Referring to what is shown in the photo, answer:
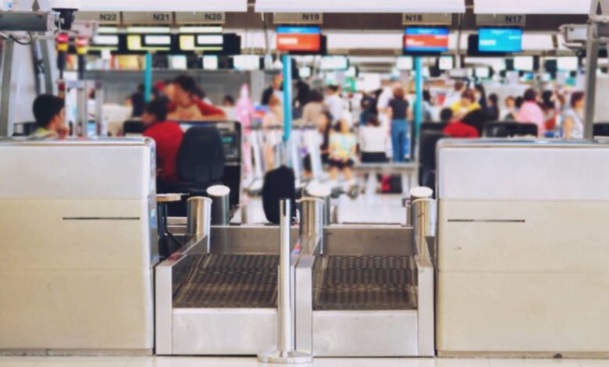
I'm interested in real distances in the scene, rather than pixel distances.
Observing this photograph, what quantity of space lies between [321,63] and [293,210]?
13.5m

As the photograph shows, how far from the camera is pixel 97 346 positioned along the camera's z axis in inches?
283

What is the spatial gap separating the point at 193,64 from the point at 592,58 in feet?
30.3

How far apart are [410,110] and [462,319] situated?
19.4 m

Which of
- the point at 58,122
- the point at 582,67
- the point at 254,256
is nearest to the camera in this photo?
the point at 254,256

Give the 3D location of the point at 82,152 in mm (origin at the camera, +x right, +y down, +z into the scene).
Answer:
(-1348, -187, 7148)

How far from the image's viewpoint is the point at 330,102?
2562cm

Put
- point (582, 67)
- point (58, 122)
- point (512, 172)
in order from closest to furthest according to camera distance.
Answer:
point (512, 172) → point (58, 122) → point (582, 67)

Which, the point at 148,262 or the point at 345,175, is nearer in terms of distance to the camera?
the point at 148,262

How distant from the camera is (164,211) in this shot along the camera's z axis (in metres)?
8.96

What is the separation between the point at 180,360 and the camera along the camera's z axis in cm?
712

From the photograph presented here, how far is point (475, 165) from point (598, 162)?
732 mm

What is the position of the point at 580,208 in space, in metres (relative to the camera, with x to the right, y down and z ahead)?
(1.65, 0.15, 7.05)

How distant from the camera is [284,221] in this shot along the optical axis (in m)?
7.03

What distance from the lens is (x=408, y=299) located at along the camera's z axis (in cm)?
750

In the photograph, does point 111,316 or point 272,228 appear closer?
point 111,316

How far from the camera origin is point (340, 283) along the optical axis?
7.91 m

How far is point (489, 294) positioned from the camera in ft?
23.3

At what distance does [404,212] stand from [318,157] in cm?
783

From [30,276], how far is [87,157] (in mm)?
814

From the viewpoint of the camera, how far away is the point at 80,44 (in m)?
21.0

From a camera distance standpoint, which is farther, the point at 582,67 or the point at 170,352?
the point at 582,67

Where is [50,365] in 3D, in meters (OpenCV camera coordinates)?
(-1.50, 1.07, 6.94)
